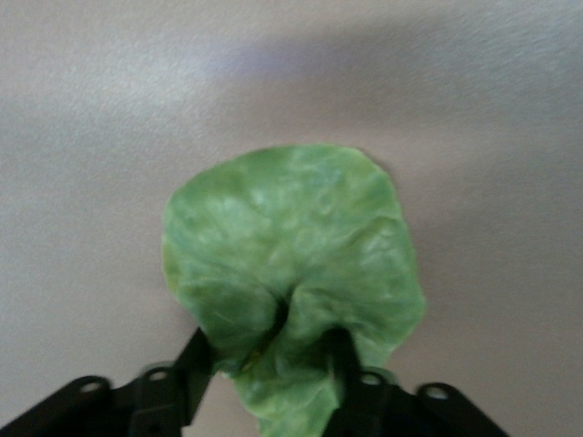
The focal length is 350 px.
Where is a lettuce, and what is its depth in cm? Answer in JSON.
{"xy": [286, 241], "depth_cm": 12.5}
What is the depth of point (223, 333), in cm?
13.5
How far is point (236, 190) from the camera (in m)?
0.121
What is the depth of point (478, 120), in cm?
11.9
